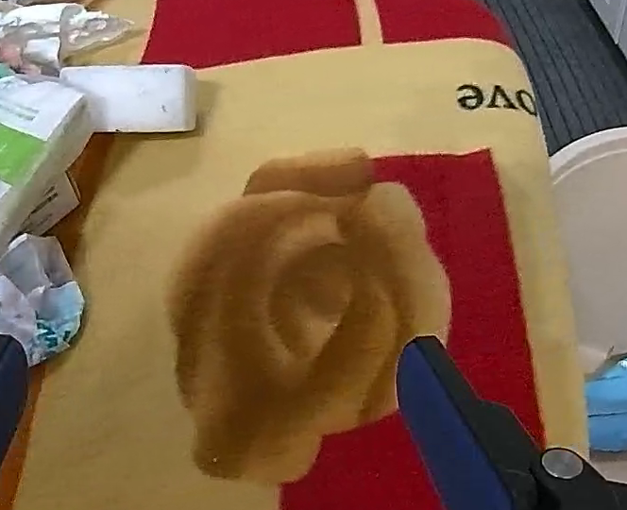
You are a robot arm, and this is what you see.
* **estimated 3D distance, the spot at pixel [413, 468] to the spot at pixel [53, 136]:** 17.8 centimeters
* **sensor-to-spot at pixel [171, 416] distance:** 19.0 centimeters
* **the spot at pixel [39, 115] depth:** 21.1 centimeters
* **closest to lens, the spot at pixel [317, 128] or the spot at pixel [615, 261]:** the spot at pixel [317, 128]
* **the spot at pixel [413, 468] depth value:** 17.6 centimeters
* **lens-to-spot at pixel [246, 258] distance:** 22.8 centimeters
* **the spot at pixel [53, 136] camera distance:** 20.7 centimeters
